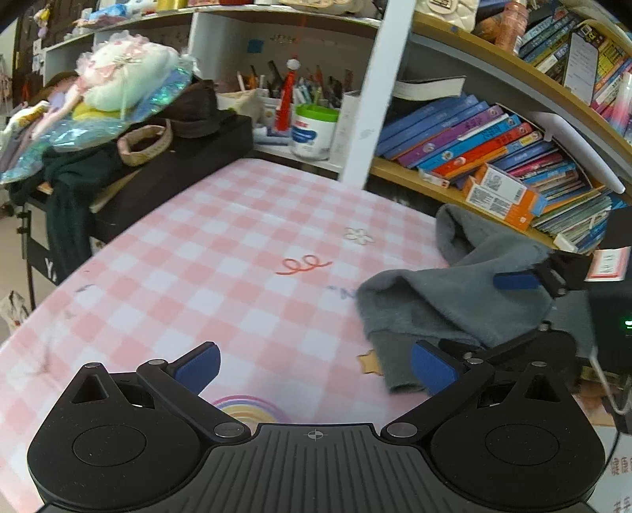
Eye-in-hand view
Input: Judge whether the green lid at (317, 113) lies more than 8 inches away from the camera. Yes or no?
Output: Yes
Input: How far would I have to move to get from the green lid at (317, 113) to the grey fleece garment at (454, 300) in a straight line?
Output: Approximately 16.2 inches
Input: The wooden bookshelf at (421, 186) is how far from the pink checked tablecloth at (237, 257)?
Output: Approximately 13.5 inches
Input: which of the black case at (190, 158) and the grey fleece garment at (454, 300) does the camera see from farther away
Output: The black case
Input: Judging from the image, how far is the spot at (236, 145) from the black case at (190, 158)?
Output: Approximately 4.8 inches
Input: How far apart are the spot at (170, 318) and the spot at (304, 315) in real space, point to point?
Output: Approximately 4.5 inches
